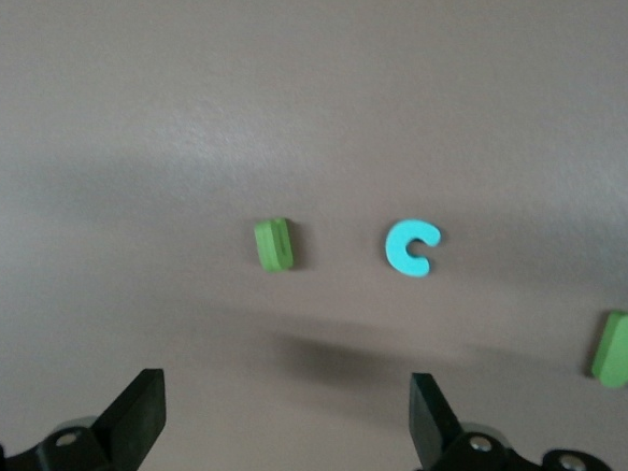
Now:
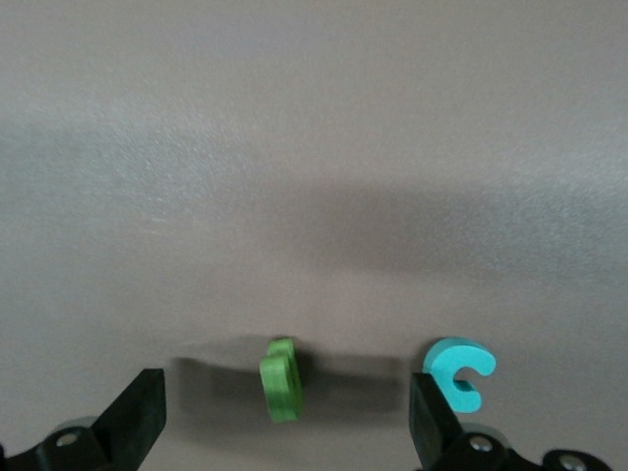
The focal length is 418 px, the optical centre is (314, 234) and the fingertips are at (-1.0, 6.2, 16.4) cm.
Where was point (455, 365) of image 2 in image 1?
[405, 235]
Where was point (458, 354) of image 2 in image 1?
[408, 226]
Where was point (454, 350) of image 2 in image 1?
[404, 223]
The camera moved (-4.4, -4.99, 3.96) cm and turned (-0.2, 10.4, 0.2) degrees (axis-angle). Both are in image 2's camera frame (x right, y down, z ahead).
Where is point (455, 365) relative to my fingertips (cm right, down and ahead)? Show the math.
Match in image 1: (405, 235)
Lens distortion: small
With the camera's turn undone = (405, 235) rotated by (0.2, -10.4, -0.2) degrees = (328, 233)
Parallax in y = 233 - 365 = -132 px
Pixels from centre = 233 - 234 = -1 px
Depth = (focal length * move down - pixels from centre * move ahead) / parallax = (418 * (-4.99) - (-1) * 3.96) / (-132) = (-2085.82 - (-3.96)) / (-132) = -2081.86 / (-132) = 15.8 cm
Right of the camera = (x - centre x) * depth / focal length = (455 - 314) * 15.8 / 418 = 5.3 cm
Down from the camera = (y - centre y) * depth / focal length = (365 - 234) * 15.8 / 418 = 5.0 cm
Offset = (right, down, depth) - fingertips = (5.3, 5.0, 15.8) - (-1.0, 6.2, 16.4) = (6.3, -1.2, -0.6) cm
Between the fingers? no
